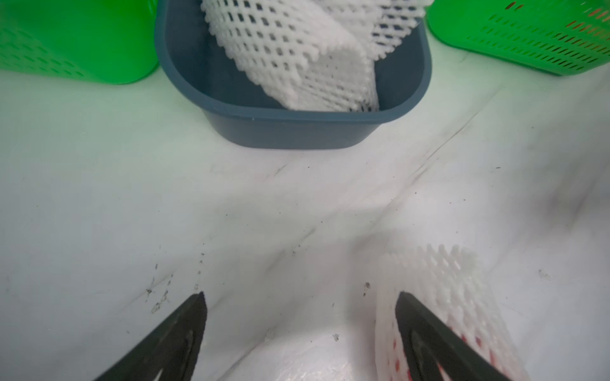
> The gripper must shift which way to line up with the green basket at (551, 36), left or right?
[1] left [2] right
2
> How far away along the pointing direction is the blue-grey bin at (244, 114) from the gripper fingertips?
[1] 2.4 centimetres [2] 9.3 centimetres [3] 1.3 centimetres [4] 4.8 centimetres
4
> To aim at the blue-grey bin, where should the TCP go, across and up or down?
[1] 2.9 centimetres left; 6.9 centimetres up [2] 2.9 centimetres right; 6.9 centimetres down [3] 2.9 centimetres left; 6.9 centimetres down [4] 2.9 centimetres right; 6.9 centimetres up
1
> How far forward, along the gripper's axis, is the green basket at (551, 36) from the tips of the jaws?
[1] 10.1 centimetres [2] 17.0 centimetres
2
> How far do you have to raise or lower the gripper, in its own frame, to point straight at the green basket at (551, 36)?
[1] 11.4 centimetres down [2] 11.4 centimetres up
2
